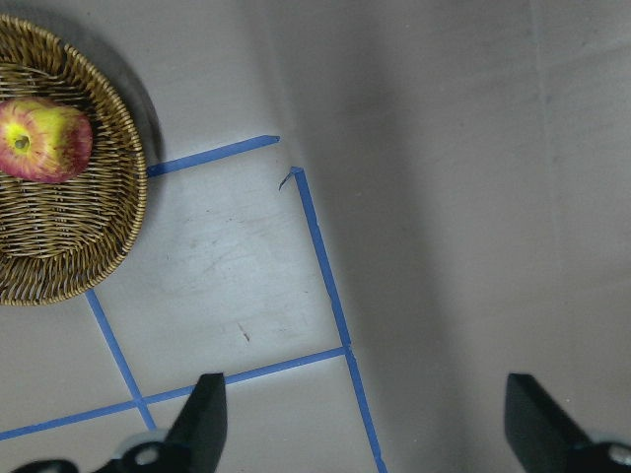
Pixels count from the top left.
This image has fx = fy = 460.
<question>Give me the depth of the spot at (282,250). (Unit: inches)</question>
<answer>17.3 inches</answer>
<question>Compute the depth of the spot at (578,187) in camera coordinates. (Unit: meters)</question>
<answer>0.435 meters</answer>
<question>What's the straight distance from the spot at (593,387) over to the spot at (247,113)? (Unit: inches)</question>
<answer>18.5 inches</answer>
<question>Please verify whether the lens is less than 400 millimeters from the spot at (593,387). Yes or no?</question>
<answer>no</answer>
